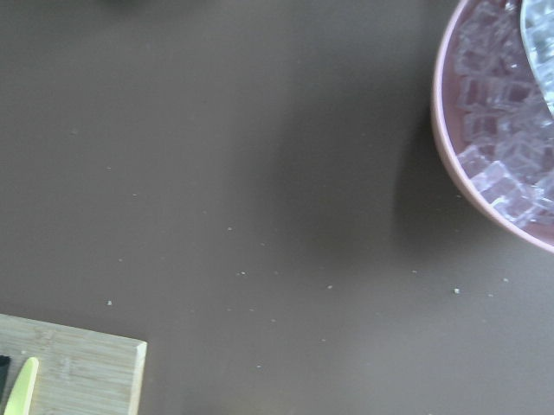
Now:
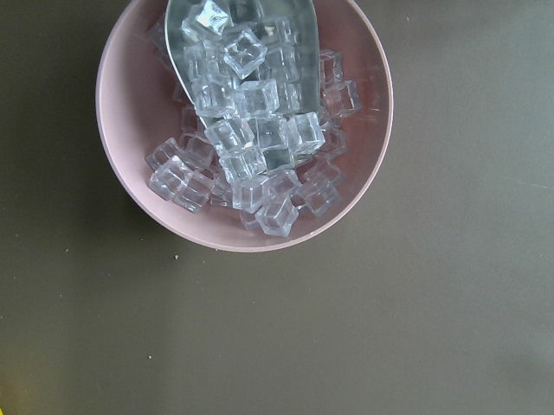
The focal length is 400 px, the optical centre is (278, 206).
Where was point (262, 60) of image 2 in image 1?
out of view
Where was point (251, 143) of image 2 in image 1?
out of view
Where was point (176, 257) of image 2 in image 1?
[455, 290]
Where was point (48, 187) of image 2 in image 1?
[308, 217]
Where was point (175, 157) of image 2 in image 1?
[494, 163]
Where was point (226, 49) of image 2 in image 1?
out of view
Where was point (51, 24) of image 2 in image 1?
[307, 51]
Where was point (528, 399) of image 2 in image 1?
out of view
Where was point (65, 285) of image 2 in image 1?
[330, 327]
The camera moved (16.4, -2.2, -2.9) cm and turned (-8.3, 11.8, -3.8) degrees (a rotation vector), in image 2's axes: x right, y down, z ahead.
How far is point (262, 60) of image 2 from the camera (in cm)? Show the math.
In image 1: out of view, so can't triangulate
Depth ≈ 26.9 cm
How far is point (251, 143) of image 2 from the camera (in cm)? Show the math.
In image 1: out of view, so can't triangulate
Depth ≈ 28.0 cm
